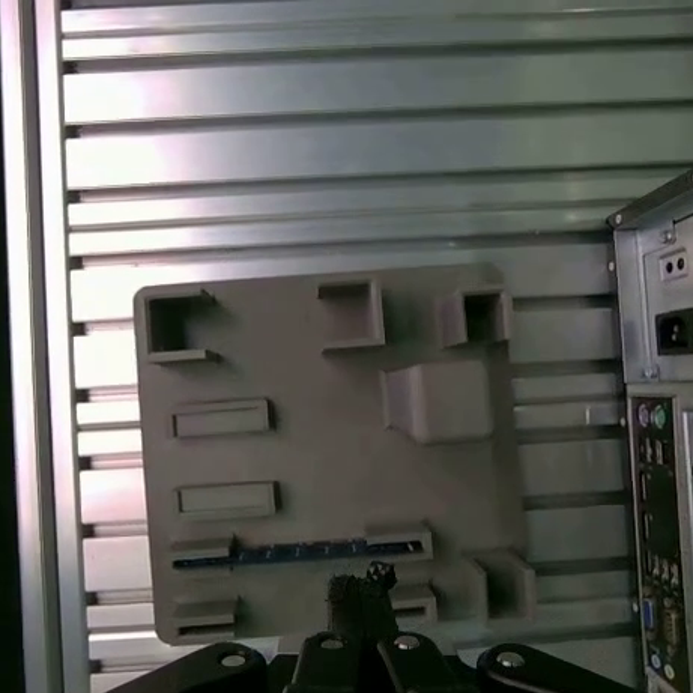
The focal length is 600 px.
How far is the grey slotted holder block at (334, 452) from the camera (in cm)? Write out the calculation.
True size ≈ 21.6 cm
Edges: (145, 466), (514, 439)
Size in pixels = √((514 - 145)² + (466 - 439)²) = 370 px
Distance from the camera = focal length · true size / size in pixels = 600 · 21.6 / 370 = 35.0 cm
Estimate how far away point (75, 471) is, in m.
0.35
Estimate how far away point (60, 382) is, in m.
0.35
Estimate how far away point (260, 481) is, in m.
0.34
